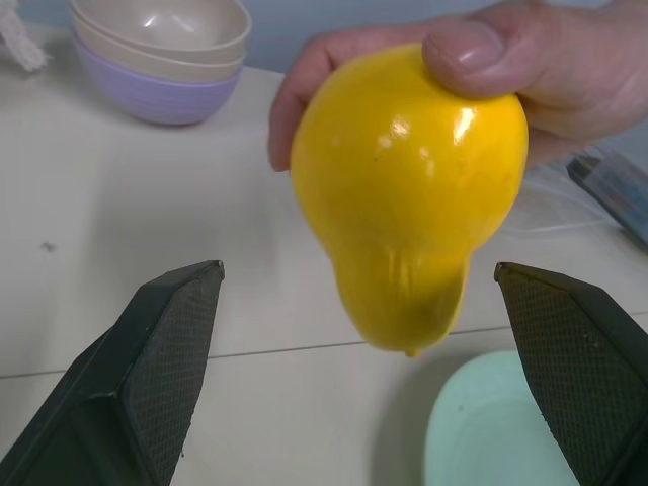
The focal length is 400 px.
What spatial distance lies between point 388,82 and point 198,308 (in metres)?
0.06

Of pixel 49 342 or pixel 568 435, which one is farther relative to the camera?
pixel 49 342

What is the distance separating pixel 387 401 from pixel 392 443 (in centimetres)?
2.4

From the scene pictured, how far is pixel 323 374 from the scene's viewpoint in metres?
0.23

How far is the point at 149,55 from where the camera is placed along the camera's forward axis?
0.971ft

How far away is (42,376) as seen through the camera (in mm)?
188

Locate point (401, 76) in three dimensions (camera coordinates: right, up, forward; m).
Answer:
(0.016, 0.036, 0.085)

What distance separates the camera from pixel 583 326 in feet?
0.23

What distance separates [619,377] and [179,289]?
0.250 ft

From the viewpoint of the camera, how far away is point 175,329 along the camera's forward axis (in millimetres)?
73

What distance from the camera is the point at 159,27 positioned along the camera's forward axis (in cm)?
36.4

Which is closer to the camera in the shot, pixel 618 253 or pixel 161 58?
pixel 161 58

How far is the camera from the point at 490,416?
0.24 meters

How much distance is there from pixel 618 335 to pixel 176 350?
7.6cm

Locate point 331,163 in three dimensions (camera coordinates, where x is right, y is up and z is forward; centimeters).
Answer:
(0.2, 1.8, 9.0)

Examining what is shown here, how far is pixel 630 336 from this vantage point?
0.213 feet

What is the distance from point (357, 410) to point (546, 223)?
35.6cm

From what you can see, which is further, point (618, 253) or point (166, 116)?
point (618, 253)

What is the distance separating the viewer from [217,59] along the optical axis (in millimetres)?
325

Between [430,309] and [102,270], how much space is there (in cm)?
21.1

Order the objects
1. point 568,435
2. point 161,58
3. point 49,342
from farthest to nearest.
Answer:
point 161,58
point 49,342
point 568,435

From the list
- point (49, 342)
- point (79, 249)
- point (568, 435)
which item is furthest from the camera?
point (79, 249)

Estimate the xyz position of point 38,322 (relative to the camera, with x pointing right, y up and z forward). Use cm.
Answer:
(-14.8, -4.1, 20.5)
